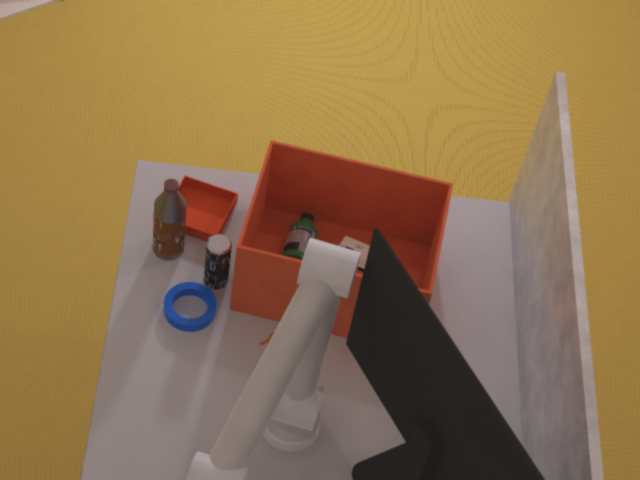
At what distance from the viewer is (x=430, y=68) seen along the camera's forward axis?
13.930 feet

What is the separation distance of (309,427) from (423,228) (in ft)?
1.964

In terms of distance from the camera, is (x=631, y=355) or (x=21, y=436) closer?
(x=21, y=436)

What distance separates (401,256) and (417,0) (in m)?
1.742

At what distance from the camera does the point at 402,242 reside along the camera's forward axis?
116.11 inches

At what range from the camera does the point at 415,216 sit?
9.454 feet

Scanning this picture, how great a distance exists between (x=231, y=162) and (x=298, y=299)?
5.207ft

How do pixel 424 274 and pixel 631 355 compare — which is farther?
pixel 631 355

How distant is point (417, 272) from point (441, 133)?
1250 mm

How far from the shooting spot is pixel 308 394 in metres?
2.508

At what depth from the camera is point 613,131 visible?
417.0 centimetres

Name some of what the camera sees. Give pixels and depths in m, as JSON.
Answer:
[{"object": "tray", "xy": [206, 207], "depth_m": 2.943}]

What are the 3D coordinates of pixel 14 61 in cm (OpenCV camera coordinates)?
(-94.2, -55.1, 404.6)

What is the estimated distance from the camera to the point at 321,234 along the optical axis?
2935 millimetres

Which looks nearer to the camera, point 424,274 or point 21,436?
point 424,274

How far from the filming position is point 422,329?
2265 millimetres

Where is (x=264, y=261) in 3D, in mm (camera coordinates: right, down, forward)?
(-111, 43, 2630)

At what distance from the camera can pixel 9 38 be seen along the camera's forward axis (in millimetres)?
4103
